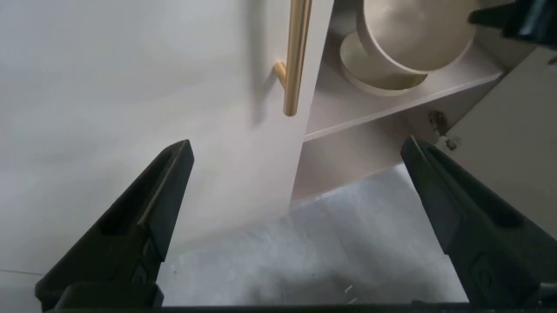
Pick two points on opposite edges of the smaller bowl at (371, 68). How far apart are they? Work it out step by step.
Real size ~ 12.6 cm
Opposite edges: (340, 50), (408, 90)
Apparent size = sqrt((408 - 340)**2 + (90 - 50)**2) = 79 px
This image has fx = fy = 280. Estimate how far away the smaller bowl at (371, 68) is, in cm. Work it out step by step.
Distance from the camera = focal length * real size / apparent size = 280 * 12.6 / 79 = 44.7 cm
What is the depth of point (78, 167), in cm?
21.7
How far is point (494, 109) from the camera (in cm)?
50.3
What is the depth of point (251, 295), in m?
0.653
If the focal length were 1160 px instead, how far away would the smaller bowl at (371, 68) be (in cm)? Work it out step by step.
Distance from the camera = focal length * real size / apparent size = 1160 * 12.6 / 79 = 185.0 cm
